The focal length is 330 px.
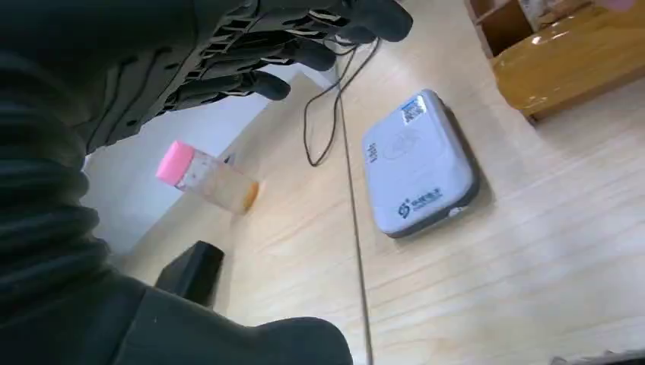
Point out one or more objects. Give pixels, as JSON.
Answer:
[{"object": "sensor", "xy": [418, 163]}, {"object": "pink-capped bottle", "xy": [209, 178]}]

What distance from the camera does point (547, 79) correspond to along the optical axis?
204 millimetres

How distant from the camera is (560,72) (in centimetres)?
19.9

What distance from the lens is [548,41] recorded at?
0.190 m
